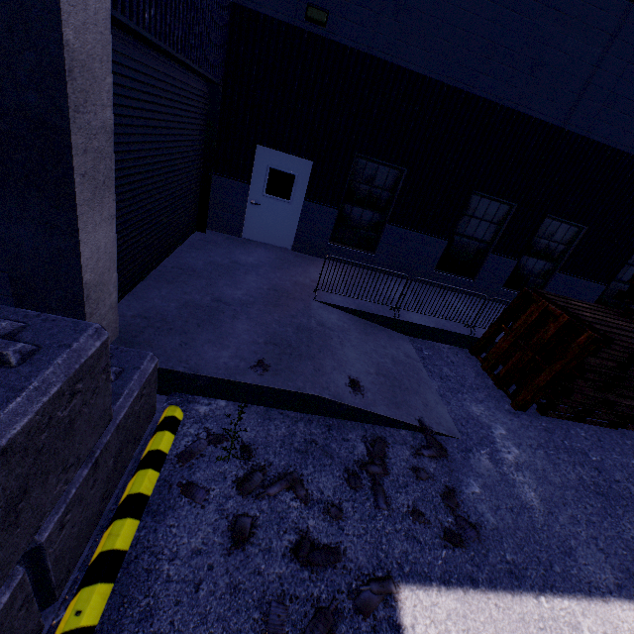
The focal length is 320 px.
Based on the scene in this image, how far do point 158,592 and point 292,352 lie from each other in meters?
3.19

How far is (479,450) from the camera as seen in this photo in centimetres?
492

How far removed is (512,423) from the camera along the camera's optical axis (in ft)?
18.9

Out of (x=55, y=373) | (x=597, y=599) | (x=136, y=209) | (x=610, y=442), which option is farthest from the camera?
(x=610, y=442)

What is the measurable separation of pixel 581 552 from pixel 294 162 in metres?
9.17

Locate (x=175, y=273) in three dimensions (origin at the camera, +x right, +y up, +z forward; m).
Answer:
(-2.80, 0.86, 6.30)

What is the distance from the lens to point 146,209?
5.25 m

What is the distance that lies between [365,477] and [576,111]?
10287 mm

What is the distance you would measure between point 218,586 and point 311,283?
601cm

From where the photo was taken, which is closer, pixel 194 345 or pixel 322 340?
pixel 194 345

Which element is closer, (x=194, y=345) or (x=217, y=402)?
(x=217, y=402)

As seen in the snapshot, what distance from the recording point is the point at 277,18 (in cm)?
694

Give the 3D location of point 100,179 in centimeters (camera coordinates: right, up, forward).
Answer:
(-215, 136, 315)

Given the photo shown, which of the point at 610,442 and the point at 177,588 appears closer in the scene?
the point at 177,588

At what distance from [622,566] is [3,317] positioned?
6.72m

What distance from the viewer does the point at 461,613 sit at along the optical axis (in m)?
2.96

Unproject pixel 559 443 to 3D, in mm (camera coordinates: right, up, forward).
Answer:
(4301, -2243, 5629)

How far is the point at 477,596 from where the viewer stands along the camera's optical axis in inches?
123

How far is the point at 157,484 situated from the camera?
3195mm

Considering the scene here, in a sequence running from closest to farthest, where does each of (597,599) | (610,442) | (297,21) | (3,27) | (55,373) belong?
1. (55,373)
2. (3,27)
3. (597,599)
4. (610,442)
5. (297,21)

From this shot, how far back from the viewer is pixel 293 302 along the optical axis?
6633 millimetres

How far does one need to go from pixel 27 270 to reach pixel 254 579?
362 centimetres

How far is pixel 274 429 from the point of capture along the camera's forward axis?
13.7 ft
